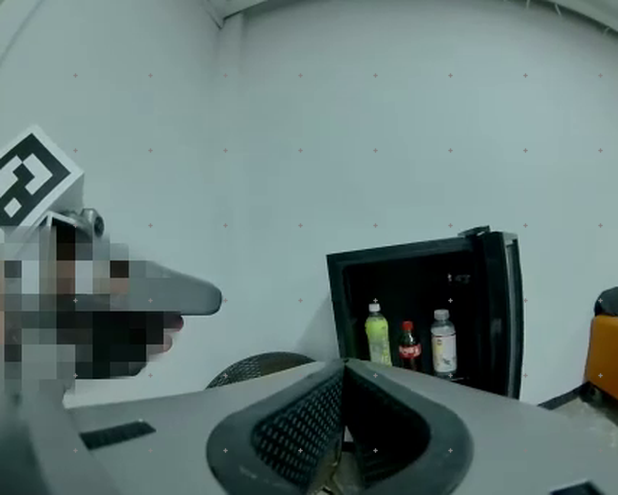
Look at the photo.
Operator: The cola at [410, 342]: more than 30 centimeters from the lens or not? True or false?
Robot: True.
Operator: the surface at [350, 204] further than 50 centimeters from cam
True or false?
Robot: True.
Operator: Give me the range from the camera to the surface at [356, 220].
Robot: 90.7 centimeters.
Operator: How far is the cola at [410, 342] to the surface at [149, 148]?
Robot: 112.8 centimeters.
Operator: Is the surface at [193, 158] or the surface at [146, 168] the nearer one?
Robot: The surface at [146, 168].
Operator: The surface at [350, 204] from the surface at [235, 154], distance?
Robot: 73.4 centimeters.
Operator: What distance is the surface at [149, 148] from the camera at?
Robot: 73.7 centimeters.
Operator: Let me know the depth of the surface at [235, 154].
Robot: 117.5 centimeters.
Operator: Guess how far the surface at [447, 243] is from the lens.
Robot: 44.0 centimeters.
